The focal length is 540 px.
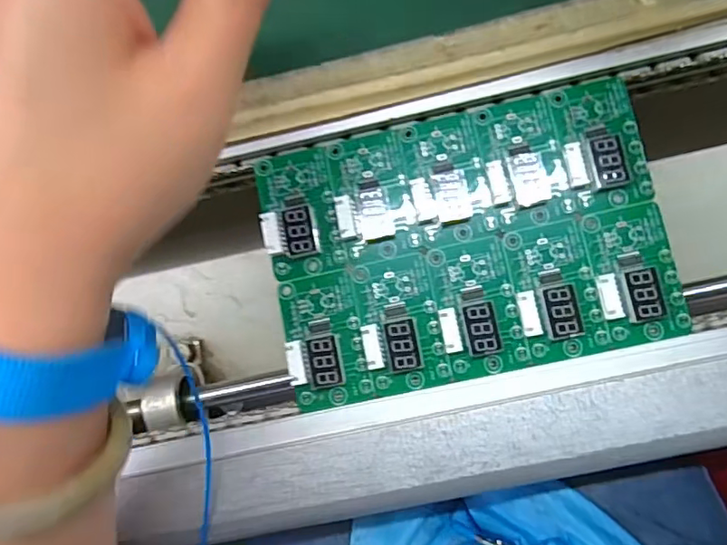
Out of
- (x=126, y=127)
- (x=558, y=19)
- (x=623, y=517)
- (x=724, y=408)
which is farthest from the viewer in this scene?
(x=623, y=517)

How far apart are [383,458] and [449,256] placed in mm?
96

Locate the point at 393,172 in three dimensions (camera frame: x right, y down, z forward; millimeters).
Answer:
(15, -48, 262)

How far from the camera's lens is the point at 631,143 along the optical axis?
25.0cm

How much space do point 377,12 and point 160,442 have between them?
0.25 m

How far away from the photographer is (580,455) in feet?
0.74

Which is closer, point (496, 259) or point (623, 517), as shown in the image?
point (496, 259)

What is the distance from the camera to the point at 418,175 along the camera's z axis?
26.1 centimetres

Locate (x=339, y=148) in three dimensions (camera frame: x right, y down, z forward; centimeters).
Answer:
(-1.1, -6.0, 26.6)

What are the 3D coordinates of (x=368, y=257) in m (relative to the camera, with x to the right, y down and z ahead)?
(0.002, -0.007, 0.258)

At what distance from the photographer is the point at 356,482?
0.24 meters

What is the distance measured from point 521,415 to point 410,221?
10.1cm

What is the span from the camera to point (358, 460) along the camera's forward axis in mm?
237

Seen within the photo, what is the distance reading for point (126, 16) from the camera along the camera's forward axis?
0.14m

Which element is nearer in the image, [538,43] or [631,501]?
[538,43]

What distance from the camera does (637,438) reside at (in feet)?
0.73

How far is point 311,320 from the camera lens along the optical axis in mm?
259

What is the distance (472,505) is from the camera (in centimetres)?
41.9

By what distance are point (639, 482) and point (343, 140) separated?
31.3cm

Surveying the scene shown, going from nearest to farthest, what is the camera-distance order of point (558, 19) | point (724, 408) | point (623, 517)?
point (724, 408), point (558, 19), point (623, 517)

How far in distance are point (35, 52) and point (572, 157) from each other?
0.21 m

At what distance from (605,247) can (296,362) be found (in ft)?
0.50
